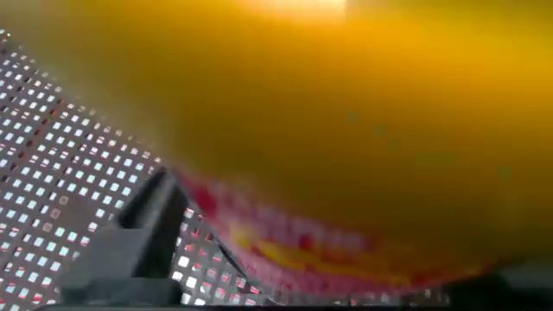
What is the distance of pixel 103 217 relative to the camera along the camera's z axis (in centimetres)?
21.1
